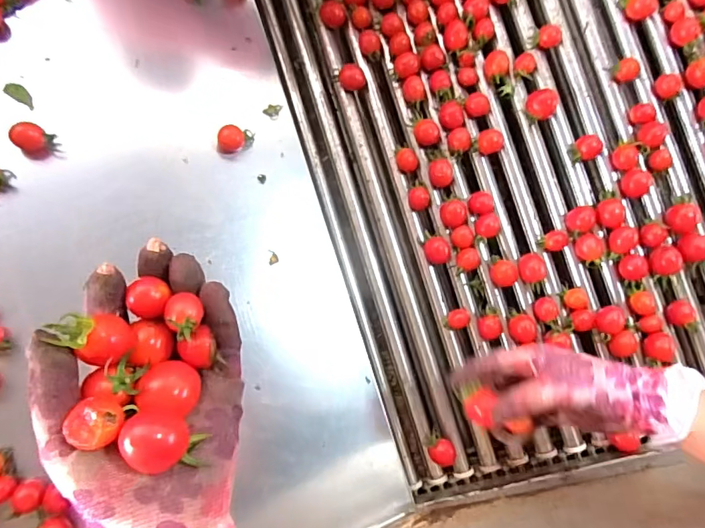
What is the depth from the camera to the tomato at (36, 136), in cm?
47.7
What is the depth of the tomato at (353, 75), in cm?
57.9
